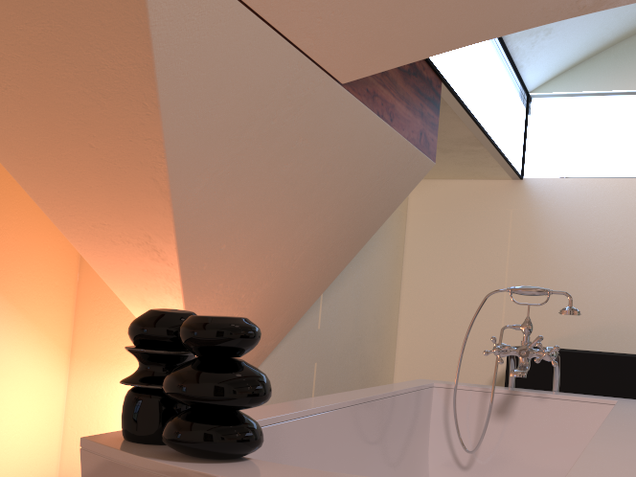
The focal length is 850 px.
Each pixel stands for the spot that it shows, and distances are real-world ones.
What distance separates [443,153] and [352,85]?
8.78 ft

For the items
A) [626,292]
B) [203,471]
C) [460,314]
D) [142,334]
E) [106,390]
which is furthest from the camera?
[460,314]

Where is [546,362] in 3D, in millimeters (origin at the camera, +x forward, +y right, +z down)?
(4649, 1254, 682)

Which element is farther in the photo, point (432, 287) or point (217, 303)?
point (432, 287)

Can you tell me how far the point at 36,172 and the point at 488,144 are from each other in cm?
310

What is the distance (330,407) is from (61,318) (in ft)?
5.89

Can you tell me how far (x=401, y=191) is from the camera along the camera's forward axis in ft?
11.8

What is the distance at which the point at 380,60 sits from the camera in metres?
2.52

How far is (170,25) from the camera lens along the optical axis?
1.82m

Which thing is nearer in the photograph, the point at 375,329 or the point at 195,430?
the point at 195,430

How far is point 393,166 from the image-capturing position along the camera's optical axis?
331cm

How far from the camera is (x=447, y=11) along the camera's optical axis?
2.42m

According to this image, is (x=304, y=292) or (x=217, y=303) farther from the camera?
(x=304, y=292)

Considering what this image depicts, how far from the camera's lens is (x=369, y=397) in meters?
2.32

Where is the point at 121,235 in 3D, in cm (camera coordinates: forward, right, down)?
(251, -58, -1)

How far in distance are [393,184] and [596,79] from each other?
303 centimetres

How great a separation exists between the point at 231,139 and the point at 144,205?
1.00ft

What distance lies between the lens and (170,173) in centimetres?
220

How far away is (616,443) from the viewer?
1.67 metres

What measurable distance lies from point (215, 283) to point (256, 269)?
0.70 ft

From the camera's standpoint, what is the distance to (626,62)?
5.82m

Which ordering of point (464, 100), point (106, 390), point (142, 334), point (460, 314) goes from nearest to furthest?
point (142, 334) < point (106, 390) < point (464, 100) < point (460, 314)

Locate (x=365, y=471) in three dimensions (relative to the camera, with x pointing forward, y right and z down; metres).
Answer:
(2.30, 0.13, 0.64)
